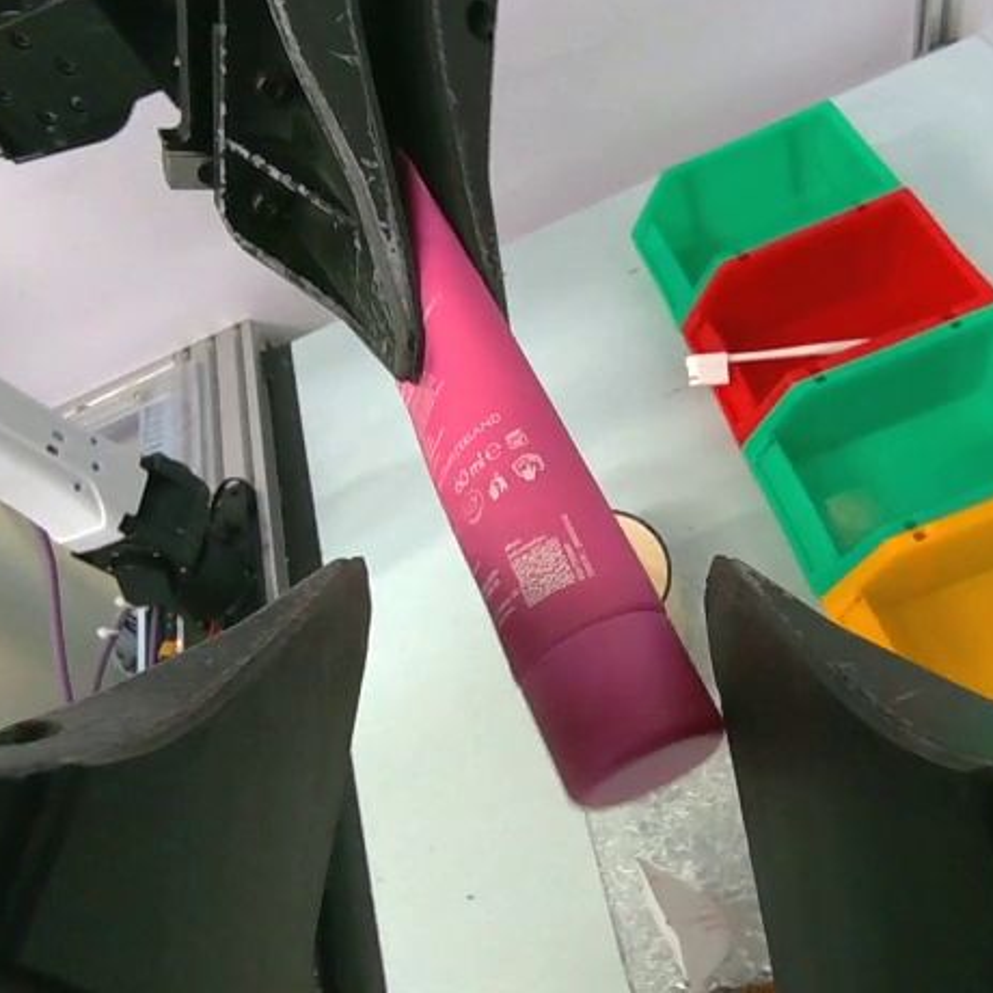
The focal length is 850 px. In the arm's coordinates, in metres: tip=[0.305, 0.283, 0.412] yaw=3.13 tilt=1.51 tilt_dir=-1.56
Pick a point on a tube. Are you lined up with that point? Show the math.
Tube: at (627, 717)
Going straight down, the gripper lands at: (536, 577)
Error right in the picture ≈ 0.014 m
Error up in the picture ≈ -0.025 m
Picture right, in the arm's axes = (cos(yaw), sin(yaw)) = (cos(3.13), sin(3.13)) = (-1.000, 0.012)
Picture up, in the arm's axes = (-sin(yaw), cos(yaw)) = (-0.012, -1.000)
Move = error right × picture right + error up × picture up = 0.014 × (-1.000, 0.012) + (-0.025) × (-0.012, -1.000) = (-0.014, 0.025) m
Target = tip + move = (0.305, 0.283) + (-0.014, 0.025) = (0.291, 0.308) m
Length of the move = √((-0.014)² + 0.025²) = 0.029 m
Lined up (within 0.02 m)? 0.029 ≥ 0.02, so no
